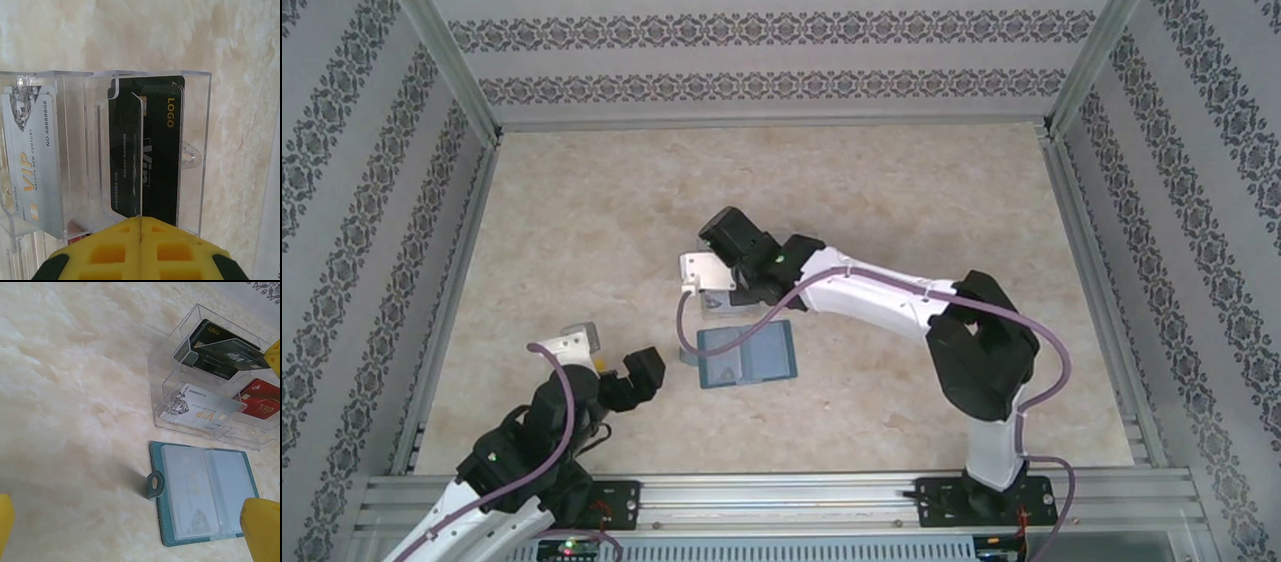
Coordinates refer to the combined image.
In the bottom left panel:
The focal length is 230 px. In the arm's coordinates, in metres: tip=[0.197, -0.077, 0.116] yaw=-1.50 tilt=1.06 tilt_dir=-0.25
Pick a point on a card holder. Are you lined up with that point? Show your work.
Card holder: pixel (205, 495)
Where the gripper would land if it went straight down: (59, 529)
Gap right in the image ≈ 0.149 m
Gap up in the image ≈ 0.040 m
Image right, in the arm's axes = (cos(yaw), sin(yaw)) = (cos(-1.50), sin(-1.50)) = (0.071, -0.997)
Image up, in the arm's axes = (-sin(yaw), cos(yaw)) = (0.997, 0.071)
Move = gap right * image right + gap up * image up = 0.149 * (0.071, -0.997) + 0.040 * (0.997, 0.071) = (0.050, -0.146) m
Goal = tip + move = (0.197, -0.077) + (0.050, -0.146) = (0.247, -0.223) m
Distance to move = sqrt(0.050^2 + (-0.146)^2) = 0.154 m
Lined up (within 0.02 m)? 0.154 >= 0.02, so no
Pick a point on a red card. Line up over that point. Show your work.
Red card: pixel (266, 399)
Where the gripper would land if it went straight down: (59, 529)
Gap right in the image ≈ 0.237 m
Gap up in the image ≈ 0.165 m
Image right, in the arm's axes = (cos(yaw), sin(yaw)) = (cos(-1.50), sin(-1.50)) = (0.071, -0.997)
Image up, in the arm's axes = (-sin(yaw), cos(yaw)) = (0.997, 0.071)
Move = gap right * image right + gap up * image up = 0.237 * (0.071, -0.997) + 0.165 * (0.997, 0.071) = (0.181, -0.225) m
Goal = tip + move = (0.197, -0.077) + (0.181, -0.225) = (0.378, -0.302) m
Distance to move = sqrt(0.181^2 + (-0.225)^2) = 0.289 m
Lined up before moving (within 0.02 m)? 0.289 >= 0.02, so no
